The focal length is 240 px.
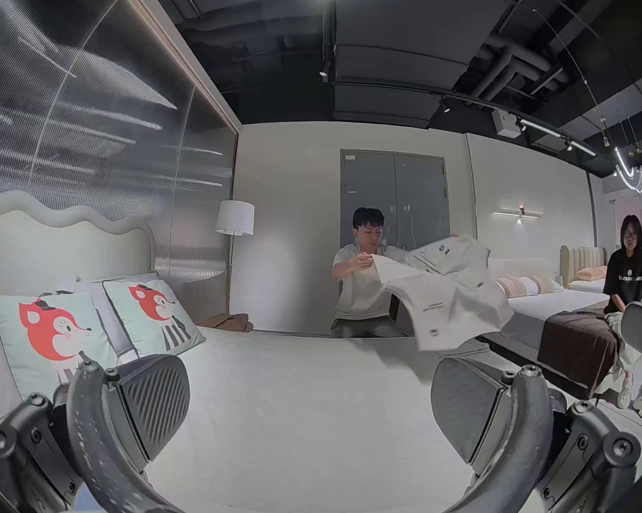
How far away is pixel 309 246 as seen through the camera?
9.321 feet

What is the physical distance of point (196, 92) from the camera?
1.715 meters

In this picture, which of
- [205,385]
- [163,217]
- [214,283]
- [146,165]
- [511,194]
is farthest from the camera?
[511,194]

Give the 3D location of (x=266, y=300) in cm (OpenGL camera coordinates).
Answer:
(-65.9, -54.4, -282.0)

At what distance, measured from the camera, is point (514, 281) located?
2299 mm

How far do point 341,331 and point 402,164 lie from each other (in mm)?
2350

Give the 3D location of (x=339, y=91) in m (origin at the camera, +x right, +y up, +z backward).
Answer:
(0.217, 1.859, -2.265)

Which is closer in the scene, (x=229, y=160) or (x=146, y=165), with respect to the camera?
(x=146, y=165)

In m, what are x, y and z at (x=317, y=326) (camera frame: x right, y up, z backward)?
(-0.043, -0.858, -2.823)

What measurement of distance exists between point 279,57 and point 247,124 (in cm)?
109.7

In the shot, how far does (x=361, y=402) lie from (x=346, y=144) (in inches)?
115.04

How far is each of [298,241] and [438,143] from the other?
7.807 ft

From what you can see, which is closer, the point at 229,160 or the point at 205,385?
the point at 205,385

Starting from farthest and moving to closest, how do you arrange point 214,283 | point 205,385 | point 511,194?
point 511,194 > point 214,283 > point 205,385

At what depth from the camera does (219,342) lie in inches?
42.83

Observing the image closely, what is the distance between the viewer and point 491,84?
2.316 m

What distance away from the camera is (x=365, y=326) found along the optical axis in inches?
59.28

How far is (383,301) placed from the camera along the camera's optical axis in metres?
1.581

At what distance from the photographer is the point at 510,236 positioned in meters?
2.783

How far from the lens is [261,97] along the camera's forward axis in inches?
114.13

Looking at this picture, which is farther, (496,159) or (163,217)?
(496,159)

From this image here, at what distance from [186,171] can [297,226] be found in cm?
143.3

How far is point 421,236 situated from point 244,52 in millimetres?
3466
